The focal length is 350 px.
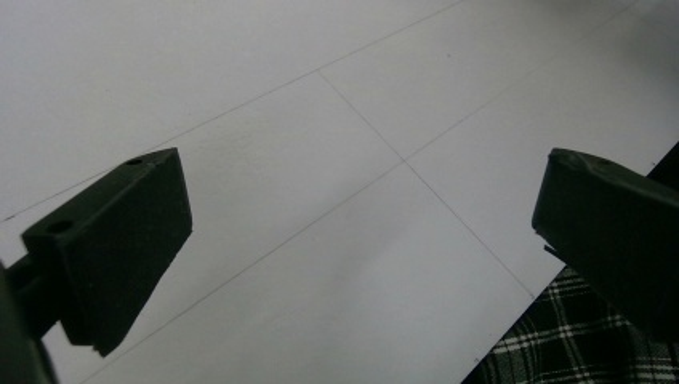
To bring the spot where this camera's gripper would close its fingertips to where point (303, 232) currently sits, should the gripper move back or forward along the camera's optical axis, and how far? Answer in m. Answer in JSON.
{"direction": "forward", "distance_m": 0.084}

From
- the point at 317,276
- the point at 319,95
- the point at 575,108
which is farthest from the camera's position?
the point at 575,108

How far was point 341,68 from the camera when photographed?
0.827ft

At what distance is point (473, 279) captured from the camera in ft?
0.632

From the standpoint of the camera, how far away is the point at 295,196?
0.202 meters

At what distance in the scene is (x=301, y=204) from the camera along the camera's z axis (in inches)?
7.86

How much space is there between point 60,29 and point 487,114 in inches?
11.90

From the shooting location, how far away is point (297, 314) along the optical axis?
0.565 ft

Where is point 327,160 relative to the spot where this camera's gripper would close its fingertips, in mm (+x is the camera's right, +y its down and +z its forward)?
(-12, -15, 107)

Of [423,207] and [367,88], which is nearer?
[423,207]

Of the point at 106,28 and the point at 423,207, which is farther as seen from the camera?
the point at 106,28

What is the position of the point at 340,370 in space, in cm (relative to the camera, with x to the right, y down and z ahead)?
(0.0, 8.4, 16.3)

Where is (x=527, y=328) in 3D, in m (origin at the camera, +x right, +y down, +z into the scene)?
(0.100, 0.073, 0.184)

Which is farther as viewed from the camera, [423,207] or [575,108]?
[575,108]

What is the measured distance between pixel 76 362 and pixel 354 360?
0.124m

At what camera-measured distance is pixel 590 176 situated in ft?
0.244

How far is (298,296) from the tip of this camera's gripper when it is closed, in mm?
93

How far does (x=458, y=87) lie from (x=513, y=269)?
0.137 meters

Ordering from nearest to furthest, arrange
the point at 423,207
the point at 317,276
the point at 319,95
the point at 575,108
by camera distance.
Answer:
the point at 317,276, the point at 423,207, the point at 319,95, the point at 575,108

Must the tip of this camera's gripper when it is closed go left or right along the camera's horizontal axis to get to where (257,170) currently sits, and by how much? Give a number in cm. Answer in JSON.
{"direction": "left", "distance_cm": 5.4}

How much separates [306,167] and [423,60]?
133 millimetres

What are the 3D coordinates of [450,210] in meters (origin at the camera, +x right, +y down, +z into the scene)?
(0.067, 0.011, 0.211)

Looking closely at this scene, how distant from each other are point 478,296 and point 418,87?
0.490 feet

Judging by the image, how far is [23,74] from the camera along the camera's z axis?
0.215 meters

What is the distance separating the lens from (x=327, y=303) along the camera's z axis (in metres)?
0.176

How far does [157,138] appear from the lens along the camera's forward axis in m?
0.207

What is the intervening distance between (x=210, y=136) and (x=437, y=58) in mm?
180
